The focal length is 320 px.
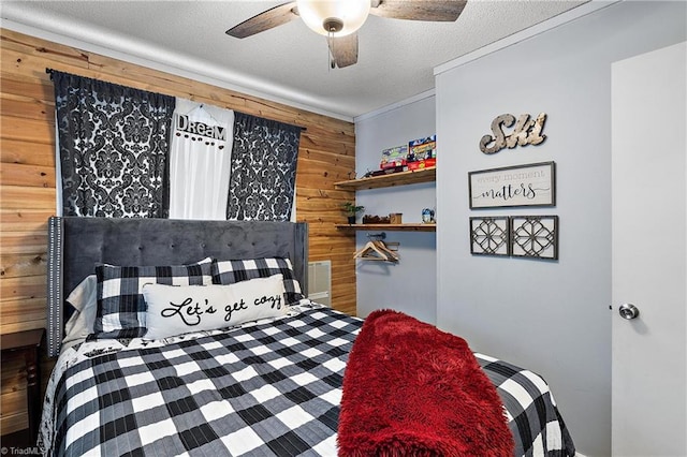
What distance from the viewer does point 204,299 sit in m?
1.91

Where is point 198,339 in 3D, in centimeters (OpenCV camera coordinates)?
(-82, 62, 181)

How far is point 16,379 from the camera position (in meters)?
1.94

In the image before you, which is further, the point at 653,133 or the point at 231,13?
the point at 231,13

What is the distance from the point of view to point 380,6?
1380mm

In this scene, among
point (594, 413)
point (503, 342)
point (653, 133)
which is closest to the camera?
point (653, 133)

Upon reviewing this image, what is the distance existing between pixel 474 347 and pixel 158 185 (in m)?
2.56

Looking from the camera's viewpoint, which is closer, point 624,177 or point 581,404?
point 624,177

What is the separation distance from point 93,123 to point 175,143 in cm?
51

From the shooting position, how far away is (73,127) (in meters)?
2.04

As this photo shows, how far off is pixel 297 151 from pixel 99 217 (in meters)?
1.69

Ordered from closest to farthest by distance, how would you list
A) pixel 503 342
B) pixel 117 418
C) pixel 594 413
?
pixel 117 418
pixel 594 413
pixel 503 342

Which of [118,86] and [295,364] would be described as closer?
[295,364]

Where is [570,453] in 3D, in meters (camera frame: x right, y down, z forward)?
(0.93, 0.92, 1.33)

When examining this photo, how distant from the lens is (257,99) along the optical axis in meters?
2.95

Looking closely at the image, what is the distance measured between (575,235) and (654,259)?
0.42 m

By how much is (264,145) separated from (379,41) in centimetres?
131

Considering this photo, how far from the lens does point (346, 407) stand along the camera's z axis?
1.02m

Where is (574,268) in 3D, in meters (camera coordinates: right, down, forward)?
(1.31, 0.23, 1.83)

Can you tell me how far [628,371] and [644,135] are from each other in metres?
1.08

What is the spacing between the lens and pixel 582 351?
5.97 feet

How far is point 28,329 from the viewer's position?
6.40 ft

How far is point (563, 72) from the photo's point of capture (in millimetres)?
1885
